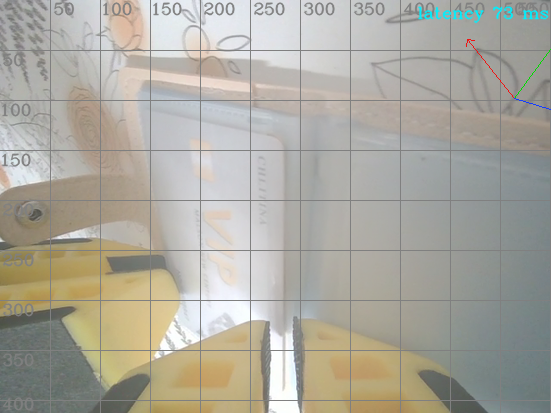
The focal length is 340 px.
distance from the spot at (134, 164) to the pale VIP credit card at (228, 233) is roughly 6.0 centimeters
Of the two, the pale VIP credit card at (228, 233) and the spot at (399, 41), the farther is the pale VIP credit card at (228, 233).
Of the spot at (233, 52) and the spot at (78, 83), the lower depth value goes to the spot at (233, 52).
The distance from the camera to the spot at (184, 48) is 9.2 centimeters.
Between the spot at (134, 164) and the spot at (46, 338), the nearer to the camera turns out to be the spot at (46, 338).
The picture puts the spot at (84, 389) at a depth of 9.4 centimeters.
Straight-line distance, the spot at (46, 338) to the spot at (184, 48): 8.6 centimeters.
